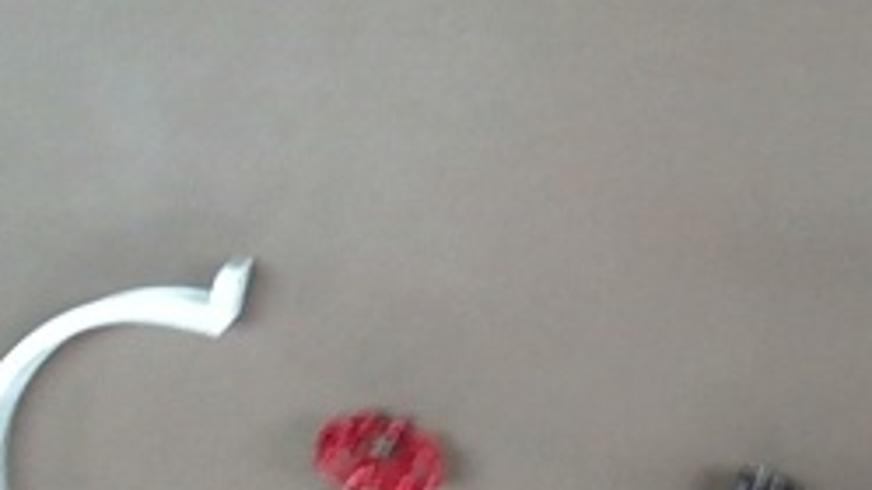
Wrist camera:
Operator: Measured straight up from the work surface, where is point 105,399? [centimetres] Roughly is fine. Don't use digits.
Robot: Zero centimetres
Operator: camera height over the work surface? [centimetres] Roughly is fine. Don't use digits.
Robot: Fifty-six centimetres
